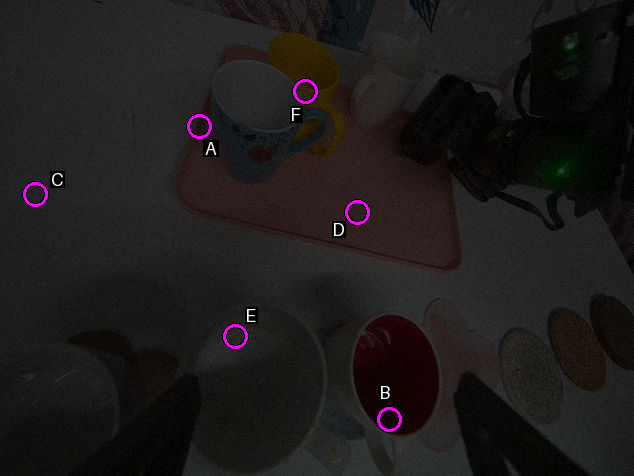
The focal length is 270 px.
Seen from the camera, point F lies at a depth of 27.7 centimetres.
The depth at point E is 24.7 centimetres.
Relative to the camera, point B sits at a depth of 23.6 centimetres.
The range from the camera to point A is 33.1 centimetres.
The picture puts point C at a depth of 25.9 centimetres.
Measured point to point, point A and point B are 36.0 centimetres apart.
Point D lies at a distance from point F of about 15.4 centimetres.
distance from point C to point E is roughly 22.6 centimetres
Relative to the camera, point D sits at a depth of 36.0 centimetres.
